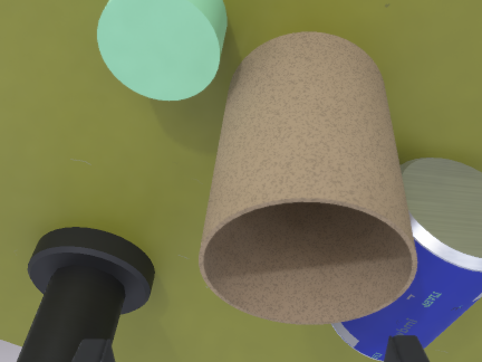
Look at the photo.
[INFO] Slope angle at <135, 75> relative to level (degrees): 0
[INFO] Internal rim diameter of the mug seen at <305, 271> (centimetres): 7.7
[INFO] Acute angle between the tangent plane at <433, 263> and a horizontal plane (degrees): 27
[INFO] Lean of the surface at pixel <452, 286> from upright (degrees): 86
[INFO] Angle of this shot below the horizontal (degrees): 45
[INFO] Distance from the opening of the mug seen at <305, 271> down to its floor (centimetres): 10.0
